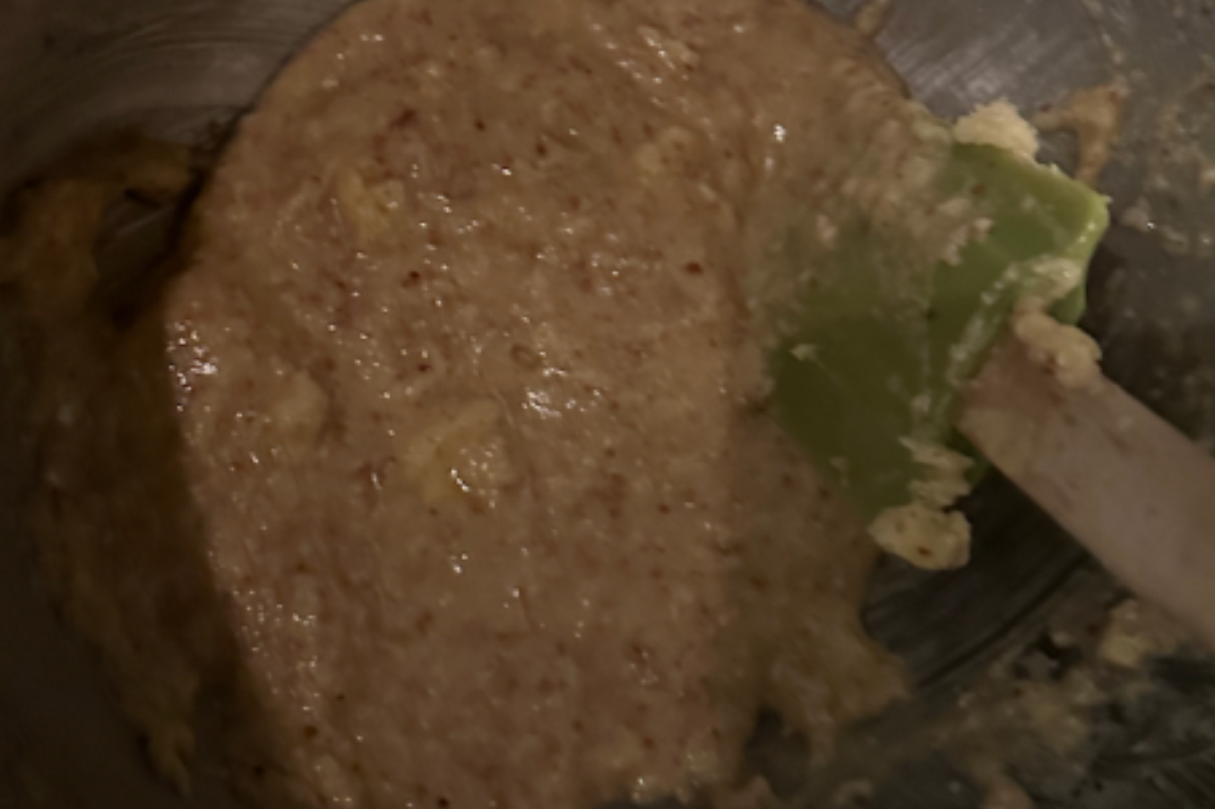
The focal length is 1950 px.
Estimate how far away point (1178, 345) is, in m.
0.301
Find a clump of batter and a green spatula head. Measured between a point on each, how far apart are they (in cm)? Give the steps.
Clump of batter: pixel (474, 409), depth ~ 29.7 cm
Green spatula head: pixel (926, 337), depth ~ 27.4 cm
Gap in the image plane ~ 6.4 cm
Depth gap = 29.7 - 27.4 = 2.3 cm
Distance = sqrt(gap in the image plane**2 + depth gap**2) = sqrt(6.4**2 + 2.3**2) = 6.8 cm
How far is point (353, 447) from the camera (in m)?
0.295
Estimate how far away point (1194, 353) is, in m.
0.300
